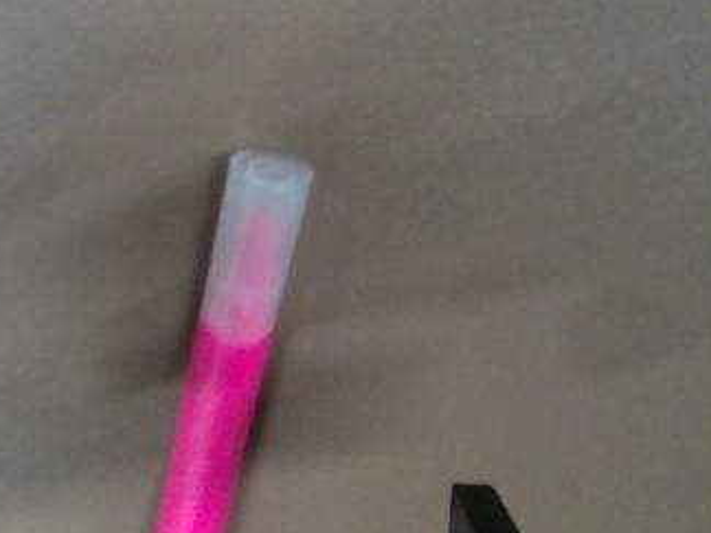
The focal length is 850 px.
1. Next, the distance between the surface at [317, 42] and the surface at [591, 224]. I need it in centimeters. Return JSON.
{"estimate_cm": 6.9}
2. Given the surface at [224, 12] and the surface at [444, 224], return the one closer to the camera. Return JSON.
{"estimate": "surface at [224, 12]"}
3. So how far is the surface at [648, 290] from the surface at [218, 207], in centimeters? Return JSON.
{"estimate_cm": 9.4}
4. Out of the surface at [317, 42] and the surface at [648, 290], which one is the farther away? Return JSON.
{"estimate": "surface at [648, 290]"}
5. How far is the surface at [218, 207] from me, looking through this camera, in centimeters? Return JSON.
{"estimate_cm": 17.1}
6. What's the distance from my viewpoint to the surface at [591, 224], in centimeters? Return JSON.
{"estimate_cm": 18.1}
7. Estimate how far from the lens the surface at [615, 119] is. I need it in centimeters. Return JSON.
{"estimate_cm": 17.0}
8. Calculate the distance from the surface at [615, 119] to the surface at [444, 224]. I need it in centimeters. Return JSON.
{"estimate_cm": 3.9}
